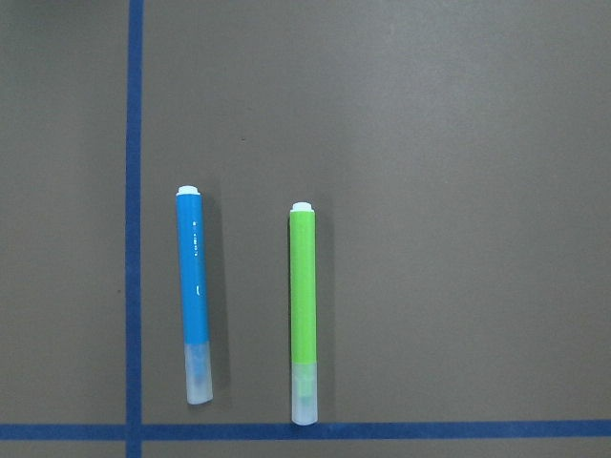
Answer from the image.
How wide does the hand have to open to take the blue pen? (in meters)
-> 0.015 m
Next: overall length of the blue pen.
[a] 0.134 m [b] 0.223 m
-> a
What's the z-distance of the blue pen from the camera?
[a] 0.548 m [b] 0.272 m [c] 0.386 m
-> b
